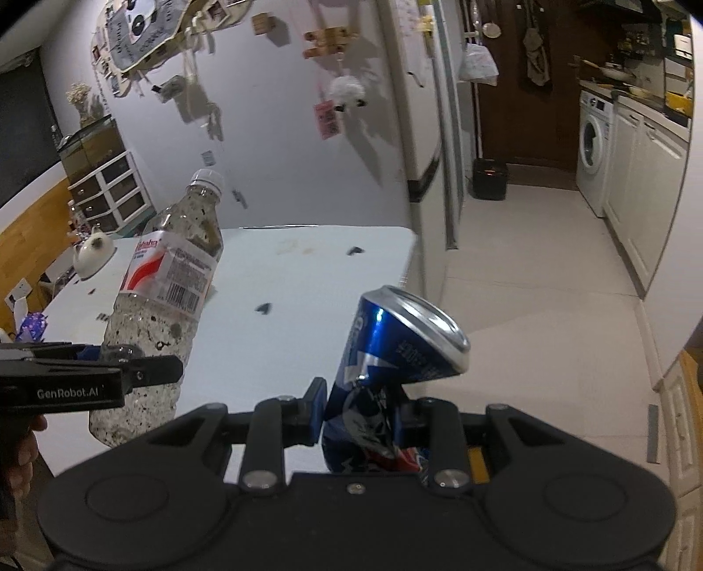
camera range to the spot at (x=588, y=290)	1.36 m
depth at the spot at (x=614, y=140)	1.33 m
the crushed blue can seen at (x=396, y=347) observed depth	0.11 m
